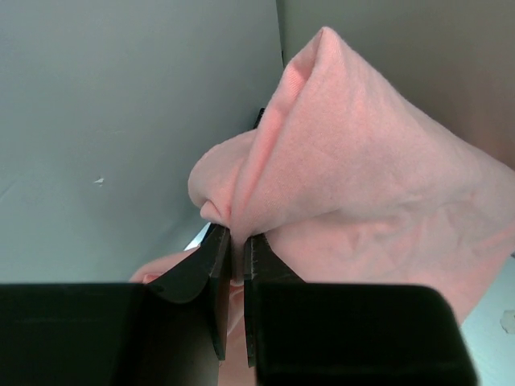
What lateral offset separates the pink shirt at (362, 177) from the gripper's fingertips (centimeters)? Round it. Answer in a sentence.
The sideways correction needed to align the end effector with the pink shirt at (362, 177) is 6 centimetres right.
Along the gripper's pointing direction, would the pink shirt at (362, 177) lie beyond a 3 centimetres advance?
no
